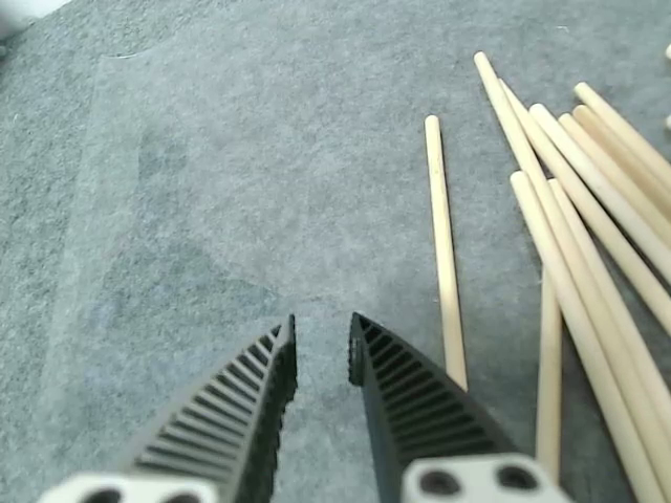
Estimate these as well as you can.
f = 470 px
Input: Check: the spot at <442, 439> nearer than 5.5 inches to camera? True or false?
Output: true
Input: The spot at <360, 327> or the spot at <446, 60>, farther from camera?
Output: the spot at <446, 60>
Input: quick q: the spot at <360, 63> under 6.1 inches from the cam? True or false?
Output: false
